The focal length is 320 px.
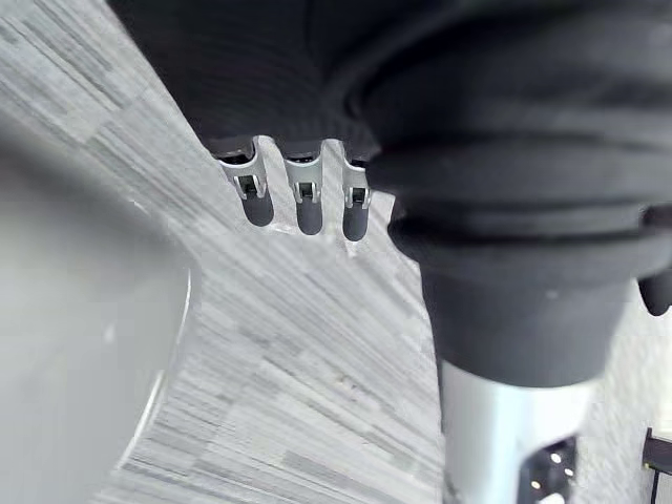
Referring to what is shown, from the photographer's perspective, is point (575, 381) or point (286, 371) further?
point (286, 371)

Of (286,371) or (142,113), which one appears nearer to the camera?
(142,113)

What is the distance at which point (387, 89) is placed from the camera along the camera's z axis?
0.200ft

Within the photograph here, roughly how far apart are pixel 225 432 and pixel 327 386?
0.904ft

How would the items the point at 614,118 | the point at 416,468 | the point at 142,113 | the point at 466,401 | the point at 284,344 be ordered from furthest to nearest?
the point at 416,468
the point at 284,344
the point at 142,113
the point at 466,401
the point at 614,118

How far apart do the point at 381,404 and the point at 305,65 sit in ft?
3.531

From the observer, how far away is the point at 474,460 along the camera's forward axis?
70 mm

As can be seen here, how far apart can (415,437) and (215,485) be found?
71.8 cm

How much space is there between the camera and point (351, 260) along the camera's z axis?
2.951 feet

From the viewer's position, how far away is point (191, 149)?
61.6cm

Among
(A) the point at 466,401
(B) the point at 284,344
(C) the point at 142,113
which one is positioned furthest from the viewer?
(B) the point at 284,344

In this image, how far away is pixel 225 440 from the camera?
0.697 metres

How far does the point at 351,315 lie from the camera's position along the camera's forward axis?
912 mm

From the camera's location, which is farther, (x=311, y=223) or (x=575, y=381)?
(x=311, y=223)

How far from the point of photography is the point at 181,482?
0.641 meters

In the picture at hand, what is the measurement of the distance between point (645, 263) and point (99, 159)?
67.9 cm

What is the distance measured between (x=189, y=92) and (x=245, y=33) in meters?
0.029

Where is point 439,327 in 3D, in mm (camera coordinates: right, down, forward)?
(23, 15, 76)

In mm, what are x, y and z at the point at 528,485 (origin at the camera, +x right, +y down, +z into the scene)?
(40, 48, 70)

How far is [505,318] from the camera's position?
0.063m

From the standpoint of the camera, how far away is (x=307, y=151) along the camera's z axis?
0.132 m

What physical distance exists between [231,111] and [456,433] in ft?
0.327

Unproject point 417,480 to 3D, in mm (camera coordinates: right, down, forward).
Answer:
(268, 787, 1177)
